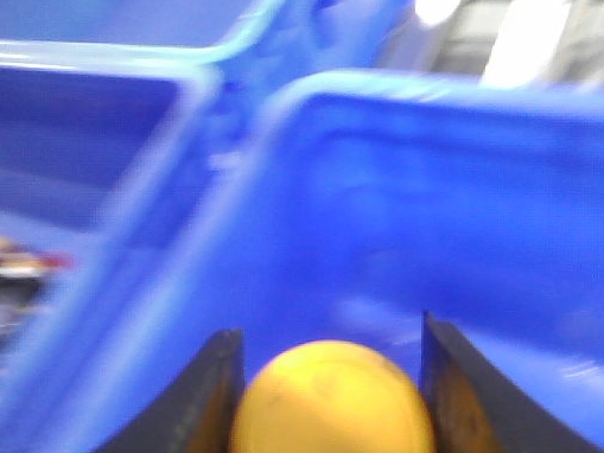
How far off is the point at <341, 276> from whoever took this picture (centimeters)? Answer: The camera is separated from the point at <341, 276> by 40 cm.
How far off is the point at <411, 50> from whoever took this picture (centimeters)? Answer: Seen from the camera, the point at <411, 50> lies at a depth of 54 cm.
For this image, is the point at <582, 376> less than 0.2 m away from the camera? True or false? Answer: false
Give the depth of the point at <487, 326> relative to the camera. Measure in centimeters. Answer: The point at <487, 326> sits 37 cm from the camera.
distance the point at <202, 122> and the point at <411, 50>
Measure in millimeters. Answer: Going straight from the point at <202, 122> to the point at <411, 50> covers 281 mm.
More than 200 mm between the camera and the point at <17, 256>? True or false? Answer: true
